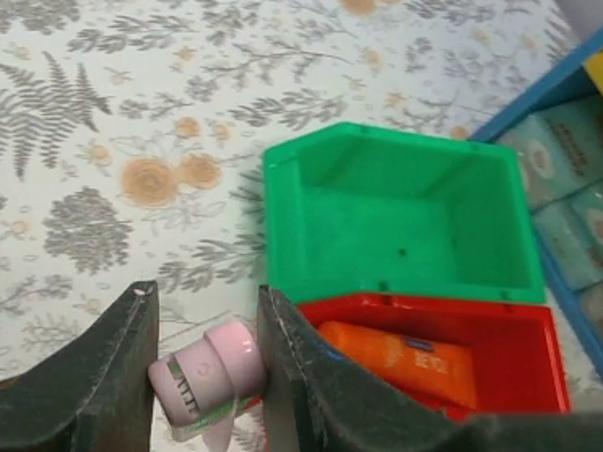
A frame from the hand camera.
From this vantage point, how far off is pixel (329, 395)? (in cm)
8.5
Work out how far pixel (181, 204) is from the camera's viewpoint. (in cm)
45.8
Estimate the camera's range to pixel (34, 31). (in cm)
46.5
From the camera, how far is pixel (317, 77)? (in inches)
21.9
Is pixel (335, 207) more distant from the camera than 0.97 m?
No
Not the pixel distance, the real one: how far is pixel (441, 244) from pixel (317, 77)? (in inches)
6.9
